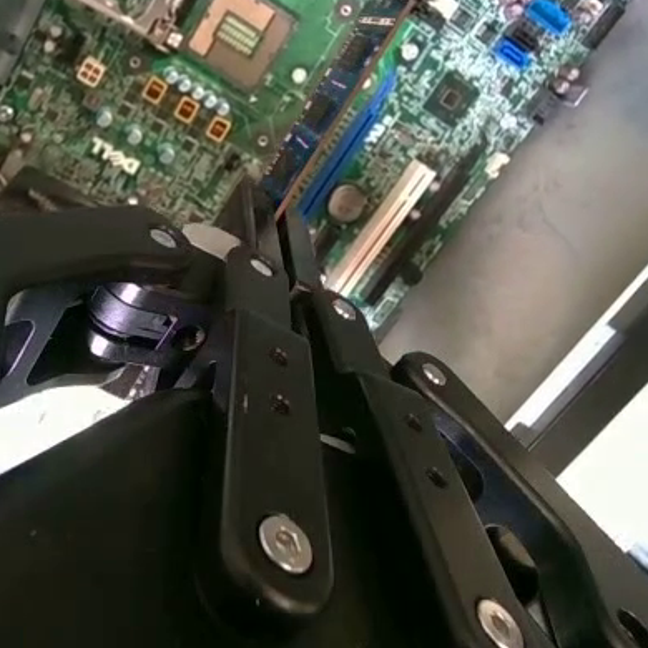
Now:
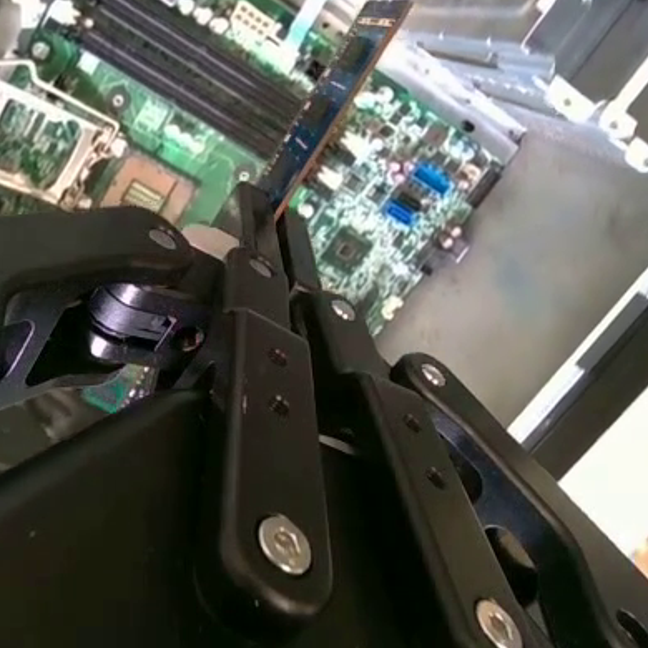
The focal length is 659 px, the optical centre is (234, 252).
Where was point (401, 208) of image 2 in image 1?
[515, 47]
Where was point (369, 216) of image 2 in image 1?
[477, 60]
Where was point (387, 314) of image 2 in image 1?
[492, 172]
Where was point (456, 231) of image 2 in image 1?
[573, 74]
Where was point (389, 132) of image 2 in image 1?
out of view
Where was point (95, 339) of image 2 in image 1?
on the gripper
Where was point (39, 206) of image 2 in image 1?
[124, 42]
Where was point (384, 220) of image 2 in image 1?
[493, 64]
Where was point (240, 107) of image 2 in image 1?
out of view
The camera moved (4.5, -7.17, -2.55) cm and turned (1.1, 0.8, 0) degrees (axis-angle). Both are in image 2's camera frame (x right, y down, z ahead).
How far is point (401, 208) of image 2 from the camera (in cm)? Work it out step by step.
In image 1: (515, 47)
Lens distortion: small
Without the rotation = (515, 47) rotated by (-1.1, -0.8, 0) degrees = (503, 62)
Shift in y = 62 - 208 = -146 px
Pixels from centre = 62 - 252 = -190 px
Depth = (focal length * move down - pixels from centre * move ahead) / shift = (659 * (-7.17) - (-190) * (-2.55)) / (-146) = (-4725.03 - 484.5) / (-146) = -5209.53 / (-146) = 35.7 cm
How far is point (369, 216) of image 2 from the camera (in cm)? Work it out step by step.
In image 1: (477, 60)
Lens distortion: small
Without the rotation = (477, 60) rotated by (-1.1, -0.8, 0) degrees = (465, 75)
Shift in y = 75 - 216 = -141 px
Pixels from centre = 75 - 252 = -177 px
Depth = (focal length * move down - pixels from centre * move ahead) / shift = (659 * (-7.17) - (-177) * (-2.55)) / (-141) = (-4725.03 - 451.35) / (-141) = -5176.38 / (-141) = 36.7 cm
